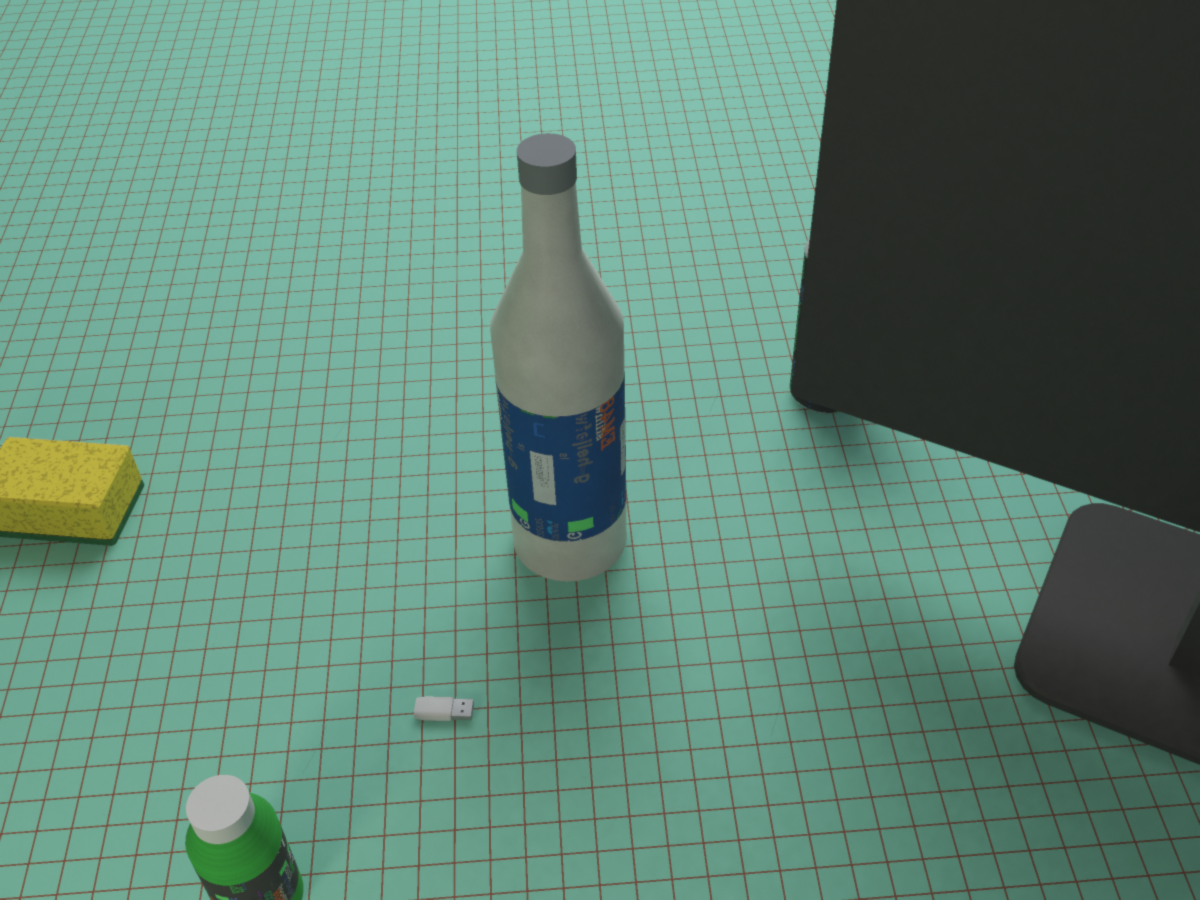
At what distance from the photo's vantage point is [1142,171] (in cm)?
61.5

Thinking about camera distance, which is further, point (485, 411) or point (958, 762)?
point (485, 411)

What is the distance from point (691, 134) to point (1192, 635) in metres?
0.657

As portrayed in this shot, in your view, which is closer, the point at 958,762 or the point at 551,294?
the point at 551,294

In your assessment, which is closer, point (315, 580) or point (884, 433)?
point (315, 580)

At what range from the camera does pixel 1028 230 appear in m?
0.665

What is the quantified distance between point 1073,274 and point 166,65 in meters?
0.988

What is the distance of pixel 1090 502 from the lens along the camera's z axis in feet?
2.901

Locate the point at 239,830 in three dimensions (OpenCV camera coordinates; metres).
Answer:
(-0.174, 0.184, 0.631)

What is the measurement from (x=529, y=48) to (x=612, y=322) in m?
0.694

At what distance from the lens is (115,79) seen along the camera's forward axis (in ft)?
4.274

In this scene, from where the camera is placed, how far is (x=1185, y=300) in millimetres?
648

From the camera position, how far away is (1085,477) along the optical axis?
2.467 ft

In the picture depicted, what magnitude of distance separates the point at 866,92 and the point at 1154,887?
445mm

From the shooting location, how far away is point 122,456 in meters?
0.880

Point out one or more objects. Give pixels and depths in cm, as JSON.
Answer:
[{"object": "sponge", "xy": [66, 490], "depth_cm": 85.9}]

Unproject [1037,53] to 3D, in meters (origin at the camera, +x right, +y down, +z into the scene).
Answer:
(0.202, -0.183, 0.602)

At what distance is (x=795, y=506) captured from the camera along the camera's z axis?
888mm
